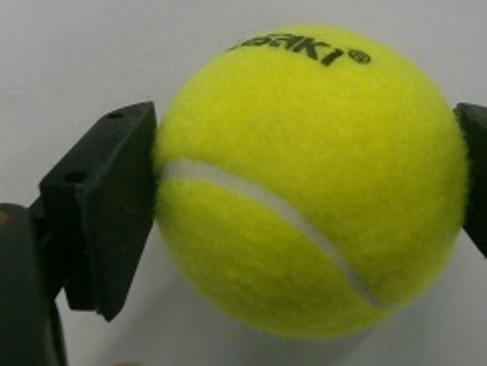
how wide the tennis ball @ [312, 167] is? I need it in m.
0.064 metres.
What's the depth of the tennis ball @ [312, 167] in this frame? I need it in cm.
7.5 centimetres.
